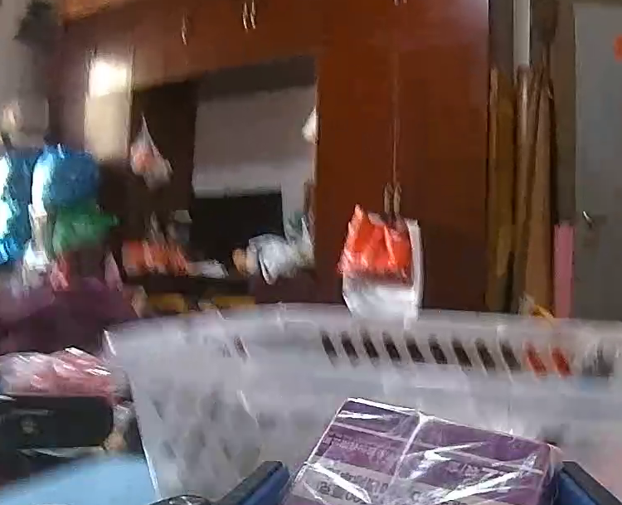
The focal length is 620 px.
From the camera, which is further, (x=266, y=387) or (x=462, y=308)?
(x=462, y=308)

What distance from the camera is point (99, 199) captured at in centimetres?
336.3

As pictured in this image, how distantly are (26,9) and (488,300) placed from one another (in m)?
3.532

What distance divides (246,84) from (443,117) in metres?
1.228

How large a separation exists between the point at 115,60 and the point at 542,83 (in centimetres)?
230.9

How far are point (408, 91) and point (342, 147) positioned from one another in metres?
0.372

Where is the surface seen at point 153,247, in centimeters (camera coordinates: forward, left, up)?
(325.2, 84.9, 4.0)

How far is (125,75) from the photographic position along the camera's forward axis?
3289mm

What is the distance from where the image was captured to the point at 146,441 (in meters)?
0.303

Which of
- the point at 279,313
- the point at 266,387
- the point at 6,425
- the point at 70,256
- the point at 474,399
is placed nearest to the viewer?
the point at 6,425

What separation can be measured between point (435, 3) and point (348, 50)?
433 millimetres

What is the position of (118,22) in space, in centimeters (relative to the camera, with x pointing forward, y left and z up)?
(332.8, 115.8, 134.4)

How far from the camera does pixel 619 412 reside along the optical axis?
17.9 cm

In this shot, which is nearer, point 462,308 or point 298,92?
point 462,308

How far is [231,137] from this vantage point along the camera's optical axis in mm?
3487

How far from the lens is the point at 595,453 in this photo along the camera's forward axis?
7.53 inches

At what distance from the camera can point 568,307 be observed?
2.503m

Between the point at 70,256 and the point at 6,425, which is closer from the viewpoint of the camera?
the point at 6,425

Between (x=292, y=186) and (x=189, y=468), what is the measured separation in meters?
3.029

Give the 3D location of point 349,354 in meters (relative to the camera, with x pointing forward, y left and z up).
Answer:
(0.424, -0.026, -0.070)

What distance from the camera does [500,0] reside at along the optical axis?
253.1 centimetres

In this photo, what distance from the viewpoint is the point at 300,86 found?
125.08 inches

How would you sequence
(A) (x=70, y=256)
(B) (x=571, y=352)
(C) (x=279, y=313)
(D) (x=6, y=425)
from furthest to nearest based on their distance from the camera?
(A) (x=70, y=256) → (C) (x=279, y=313) → (B) (x=571, y=352) → (D) (x=6, y=425)
